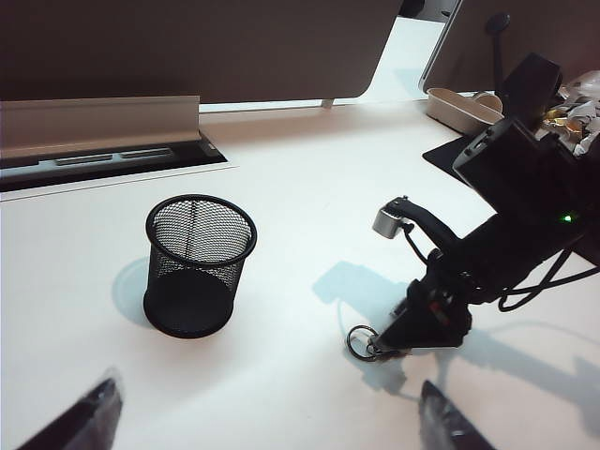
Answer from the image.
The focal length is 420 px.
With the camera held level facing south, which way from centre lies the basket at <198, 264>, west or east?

east

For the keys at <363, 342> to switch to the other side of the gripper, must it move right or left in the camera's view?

left

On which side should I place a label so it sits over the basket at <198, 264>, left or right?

left

